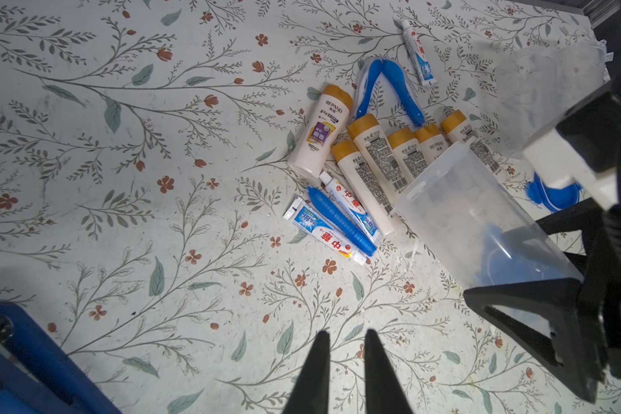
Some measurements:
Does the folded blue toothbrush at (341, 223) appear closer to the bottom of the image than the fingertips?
No.
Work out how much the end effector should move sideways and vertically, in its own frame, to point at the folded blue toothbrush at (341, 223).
The in-plane displacement from the gripper axis to the folded blue toothbrush at (341, 223) amounts to 2 mm to the left and 71 mm down.
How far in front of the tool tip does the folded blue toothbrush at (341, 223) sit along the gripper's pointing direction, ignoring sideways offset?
The folded blue toothbrush at (341, 223) is 190 mm ahead.
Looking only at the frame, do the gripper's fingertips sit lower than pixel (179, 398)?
No.
